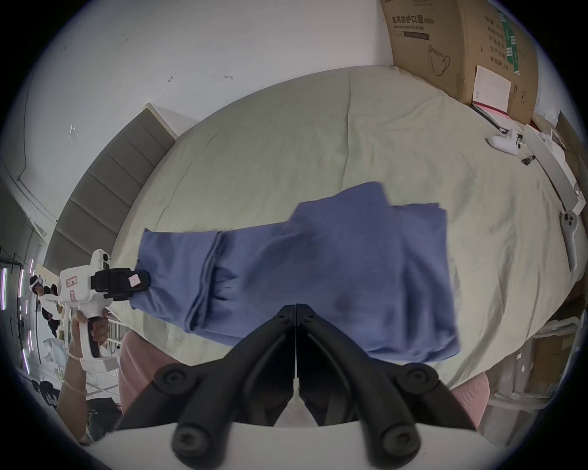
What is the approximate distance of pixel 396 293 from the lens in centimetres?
13.4

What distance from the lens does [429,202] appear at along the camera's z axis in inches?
6.81

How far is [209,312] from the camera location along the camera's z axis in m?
0.188

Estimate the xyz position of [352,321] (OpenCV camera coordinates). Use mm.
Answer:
(52, 76, 137)

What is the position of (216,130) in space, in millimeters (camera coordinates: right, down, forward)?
(-305, -418, 566)

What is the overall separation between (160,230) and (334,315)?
1.448 ft

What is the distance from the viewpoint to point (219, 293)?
0.196m

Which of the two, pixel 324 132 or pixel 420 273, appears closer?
pixel 420 273

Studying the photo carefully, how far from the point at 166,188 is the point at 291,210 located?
511 mm

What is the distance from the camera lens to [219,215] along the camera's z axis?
0.290m

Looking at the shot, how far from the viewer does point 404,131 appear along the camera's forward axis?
0.244 m

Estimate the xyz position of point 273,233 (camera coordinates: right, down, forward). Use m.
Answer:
(-0.025, -0.002, 0.212)

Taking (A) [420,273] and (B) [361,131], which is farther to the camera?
(B) [361,131]

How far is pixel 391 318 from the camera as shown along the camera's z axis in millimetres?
125

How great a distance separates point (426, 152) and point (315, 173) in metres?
0.195

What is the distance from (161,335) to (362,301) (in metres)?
0.329

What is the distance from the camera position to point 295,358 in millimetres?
83

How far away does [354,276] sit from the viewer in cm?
15.7

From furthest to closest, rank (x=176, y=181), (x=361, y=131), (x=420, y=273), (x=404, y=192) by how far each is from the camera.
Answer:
(x=176, y=181)
(x=361, y=131)
(x=404, y=192)
(x=420, y=273)

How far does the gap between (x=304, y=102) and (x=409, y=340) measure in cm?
58.3

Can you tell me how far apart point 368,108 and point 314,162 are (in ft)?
0.745

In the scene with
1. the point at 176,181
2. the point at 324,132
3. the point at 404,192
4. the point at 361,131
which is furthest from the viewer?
the point at 176,181

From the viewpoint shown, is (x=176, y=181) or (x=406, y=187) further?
(x=176, y=181)
